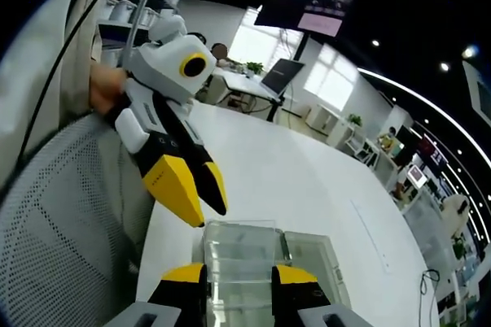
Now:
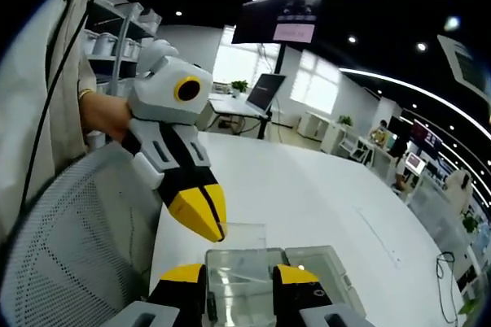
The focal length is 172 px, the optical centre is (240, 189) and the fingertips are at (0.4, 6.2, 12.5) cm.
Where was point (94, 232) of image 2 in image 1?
[92, 194]
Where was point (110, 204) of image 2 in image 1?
[110, 166]
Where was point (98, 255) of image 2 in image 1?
[94, 219]
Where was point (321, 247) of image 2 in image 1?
[317, 236]
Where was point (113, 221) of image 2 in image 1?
[111, 185]
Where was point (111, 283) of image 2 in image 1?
[102, 248]
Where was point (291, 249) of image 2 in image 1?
[289, 232]
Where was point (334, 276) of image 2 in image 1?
[326, 267]
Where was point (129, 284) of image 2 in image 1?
[120, 250]
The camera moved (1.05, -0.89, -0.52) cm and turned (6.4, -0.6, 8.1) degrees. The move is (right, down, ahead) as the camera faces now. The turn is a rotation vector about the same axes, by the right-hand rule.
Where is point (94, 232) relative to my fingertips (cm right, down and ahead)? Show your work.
Same point in image 1: (92, 194)
Lens distortion: too large to triangulate
Depth by eye ≈ 16.8 cm
Right of the camera ≈ -19.9 cm
Down from the camera ≈ 5.9 cm
Offset = (right, down, depth) - fingertips = (-19.9, 5.9, 16.8) - (0.4, 6.2, 12.5) = (-20.3, -0.3, 4.3) cm
Would closing now pinch that exact spot? no
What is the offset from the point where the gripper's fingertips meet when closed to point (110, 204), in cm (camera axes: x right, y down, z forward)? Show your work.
Same point in image 1: (110, 166)
Lens distortion: too large to triangulate
Depth by eye ≈ 20.7 cm
Right of the camera ≈ -19.7 cm
Down from the camera ≈ 2.3 cm
Offset = (right, down, depth) - fingertips = (-19.7, 2.3, 20.7) - (0.4, 6.2, 12.5) = (-20.1, -3.9, 8.2) cm
Would closing now pinch that exact spot? no
